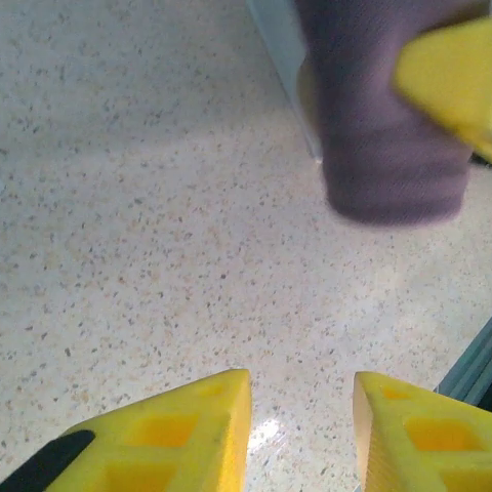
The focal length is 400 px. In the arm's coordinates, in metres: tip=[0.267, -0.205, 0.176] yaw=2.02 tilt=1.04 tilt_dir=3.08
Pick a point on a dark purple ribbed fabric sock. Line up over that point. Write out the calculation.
Dark purple ribbed fabric sock: pixel (395, 169)
Going straight down, the gripper lands at: (105, 397)
Offset right in the image ≈ 0.036 m
Offset up in the image ≈ 0.073 m
Image right, in the arm's axes = (cos(yaw), sin(yaw)) = (cos(2.02), sin(2.02)) = (-0.434, 0.901)
Image up, in the arm's axes = (-sin(yaw), cos(yaw)) = (-0.901, -0.434)
Move = offset right × image right + offset up × image up = 0.036 × (-0.434, 0.901) + 0.073 × (-0.901, -0.434) = (-0.081, 0.001) m
Target = tip + move = (0.267, -0.205) + (-0.081, 0.001) = (0.186, -0.204) m
Length of the move = √((-0.081)² + 0.001²) = 0.081 m
Lined up before the move (within 0.02 m)? 0.081 ≥ 0.02, so no
